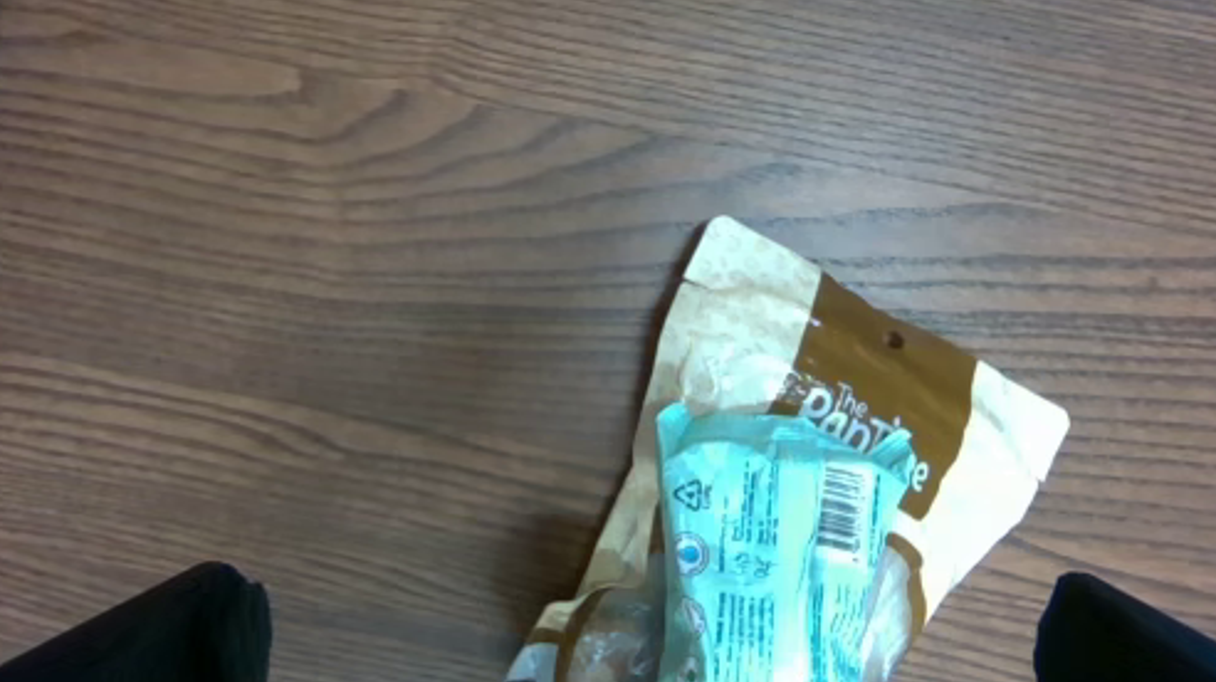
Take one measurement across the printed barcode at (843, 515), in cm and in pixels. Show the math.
True size ~ 2.5 cm
Opposite edges: (839, 551), (850, 467)
Size in pixels = sqrt((850 - 839)**2 + (551 - 467)**2) = 85 px
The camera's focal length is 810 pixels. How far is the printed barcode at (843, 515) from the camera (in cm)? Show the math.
Distance = focal length * true size / size in pixels = 810 * 2.5 / 85 = 23.8 cm
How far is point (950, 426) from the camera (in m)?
0.274
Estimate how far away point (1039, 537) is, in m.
0.298
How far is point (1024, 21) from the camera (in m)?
0.296
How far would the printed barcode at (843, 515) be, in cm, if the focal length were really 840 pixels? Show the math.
Distance = focal length * true size / size in pixels = 840 * 2.5 / 85 = 24.7 cm
